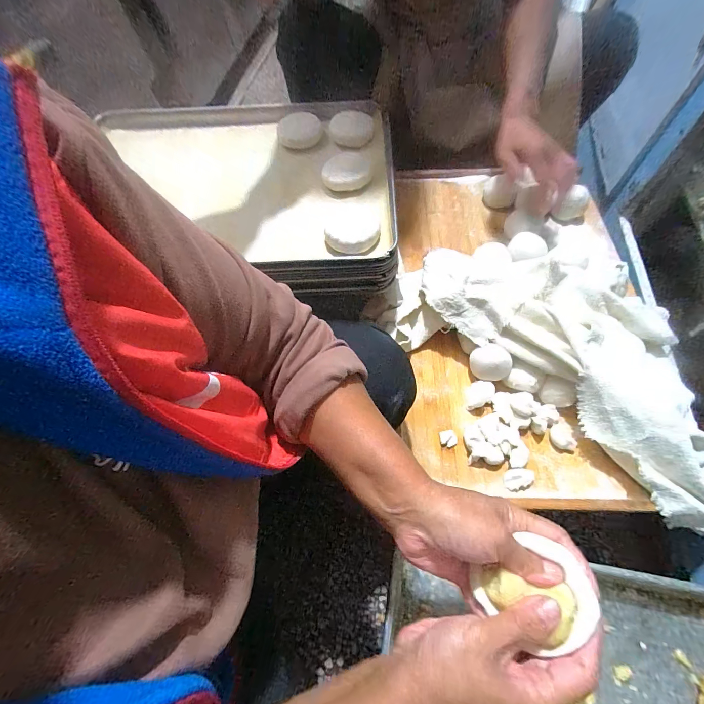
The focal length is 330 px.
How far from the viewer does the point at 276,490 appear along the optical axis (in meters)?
0.69

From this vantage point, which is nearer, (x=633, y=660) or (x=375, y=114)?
(x=633, y=660)

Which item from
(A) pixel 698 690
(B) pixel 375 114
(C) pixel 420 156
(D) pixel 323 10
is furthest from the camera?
(C) pixel 420 156

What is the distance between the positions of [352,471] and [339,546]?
0.46m

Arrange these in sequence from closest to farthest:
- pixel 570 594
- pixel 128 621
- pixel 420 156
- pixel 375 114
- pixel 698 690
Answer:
pixel 128 621
pixel 570 594
pixel 698 690
pixel 375 114
pixel 420 156

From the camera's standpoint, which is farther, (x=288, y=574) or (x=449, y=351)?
(x=288, y=574)

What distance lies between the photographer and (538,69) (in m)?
0.54

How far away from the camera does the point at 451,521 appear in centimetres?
23.8

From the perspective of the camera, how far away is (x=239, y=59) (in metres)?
0.95

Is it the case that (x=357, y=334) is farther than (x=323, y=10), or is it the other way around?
(x=323, y=10)

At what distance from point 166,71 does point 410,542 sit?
1.45 metres

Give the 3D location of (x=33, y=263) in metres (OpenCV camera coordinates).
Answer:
(-0.111, -0.031, 0.117)

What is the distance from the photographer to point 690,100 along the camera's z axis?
56.6cm

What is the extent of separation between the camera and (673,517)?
40.5 cm

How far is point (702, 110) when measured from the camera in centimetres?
55.5

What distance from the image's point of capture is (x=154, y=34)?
973 millimetres

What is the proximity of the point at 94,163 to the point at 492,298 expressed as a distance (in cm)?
46.3

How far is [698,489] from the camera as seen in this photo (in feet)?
1.26

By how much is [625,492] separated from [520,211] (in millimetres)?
495

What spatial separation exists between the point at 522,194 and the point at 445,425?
1.497 ft

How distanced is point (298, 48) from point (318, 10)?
0.10m

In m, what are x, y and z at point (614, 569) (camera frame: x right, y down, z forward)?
(0.285, 0.236, 0.347)

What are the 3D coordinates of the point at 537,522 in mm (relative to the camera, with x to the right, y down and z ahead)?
(150, 138, 260)
